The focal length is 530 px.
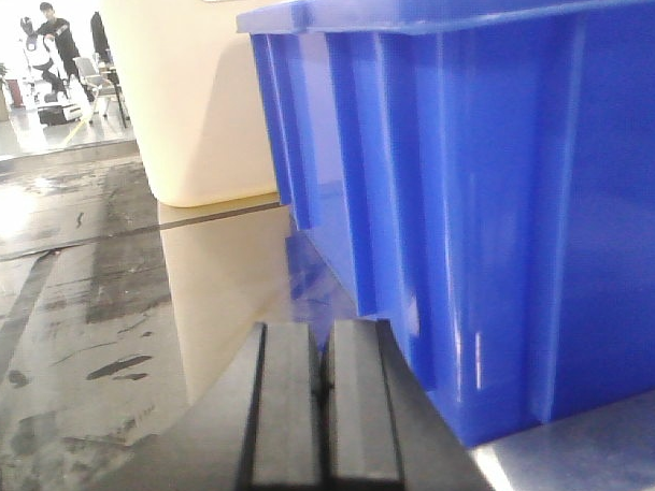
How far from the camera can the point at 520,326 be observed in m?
0.191

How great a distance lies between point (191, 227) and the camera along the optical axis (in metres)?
0.480

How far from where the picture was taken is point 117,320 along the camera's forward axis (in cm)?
34.0

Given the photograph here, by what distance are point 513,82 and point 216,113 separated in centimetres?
37.9

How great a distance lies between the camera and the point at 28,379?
0.290 m

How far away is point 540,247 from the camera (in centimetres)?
17.7

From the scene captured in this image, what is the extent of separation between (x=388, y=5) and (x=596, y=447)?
17.2 cm

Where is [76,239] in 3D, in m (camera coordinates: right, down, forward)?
(-0.230, -0.006, 0.487)

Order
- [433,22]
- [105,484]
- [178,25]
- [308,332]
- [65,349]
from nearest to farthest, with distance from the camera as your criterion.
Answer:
[105,484]
[308,332]
[433,22]
[65,349]
[178,25]

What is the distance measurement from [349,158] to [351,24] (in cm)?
6.8

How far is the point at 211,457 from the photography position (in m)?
0.070

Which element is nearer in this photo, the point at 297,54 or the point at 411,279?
the point at 411,279

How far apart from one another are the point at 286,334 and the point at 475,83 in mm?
90

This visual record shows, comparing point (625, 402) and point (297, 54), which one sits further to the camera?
point (297, 54)

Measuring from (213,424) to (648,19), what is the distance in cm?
15.7

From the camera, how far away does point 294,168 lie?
0.370 m

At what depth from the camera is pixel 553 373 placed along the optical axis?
19.6 centimetres

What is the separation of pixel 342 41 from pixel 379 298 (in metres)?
0.117

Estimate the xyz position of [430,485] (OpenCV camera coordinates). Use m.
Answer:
(0.013, 0.029, 0.067)

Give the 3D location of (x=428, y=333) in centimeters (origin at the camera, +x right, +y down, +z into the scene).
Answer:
(3.9, 3.4, 20.6)

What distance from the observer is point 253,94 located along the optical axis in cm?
48.7

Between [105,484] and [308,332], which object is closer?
[105,484]

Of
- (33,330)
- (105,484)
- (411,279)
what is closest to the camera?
(105,484)
